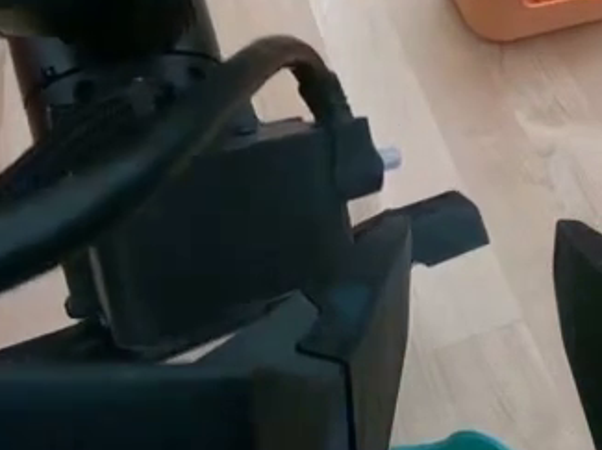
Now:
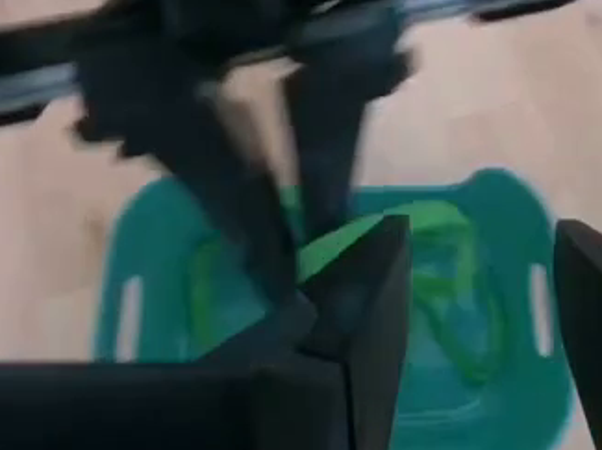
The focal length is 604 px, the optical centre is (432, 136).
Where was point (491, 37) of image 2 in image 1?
[480, 255]
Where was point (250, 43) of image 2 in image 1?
moved
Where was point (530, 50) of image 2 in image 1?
[521, 267]
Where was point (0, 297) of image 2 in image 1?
out of view
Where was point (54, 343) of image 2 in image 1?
out of view
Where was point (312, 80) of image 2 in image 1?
moved
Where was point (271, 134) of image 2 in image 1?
hidden
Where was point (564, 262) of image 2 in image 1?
on the gripper
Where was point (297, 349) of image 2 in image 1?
on the gripper
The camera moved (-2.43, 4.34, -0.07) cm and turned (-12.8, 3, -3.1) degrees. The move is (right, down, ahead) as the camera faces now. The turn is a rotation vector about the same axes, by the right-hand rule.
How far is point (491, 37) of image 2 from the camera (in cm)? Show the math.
Same point in image 1: (480, 255)
Lens distortion: small
Corrected for the turn = (480, 255) rotated by (12.8, -3, 3.1) degrees = (445, 120)
Disparity in y = 120 - 37 = 83 px
Pixels from centre = 120 - 136 = -16 px
Depth = (focal length × move down - pixels from centre × move ahead) / disparity = (604 × 4.34 - (-16) × (-0.07)) / 83 = (2621.36 - 1.12) / 83 = 2620.24 / 83 = 31.6 cm
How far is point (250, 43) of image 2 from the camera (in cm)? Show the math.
Same point in image 1: it moved, so can't triangulate
Depth by eye ≈ 13.3 cm
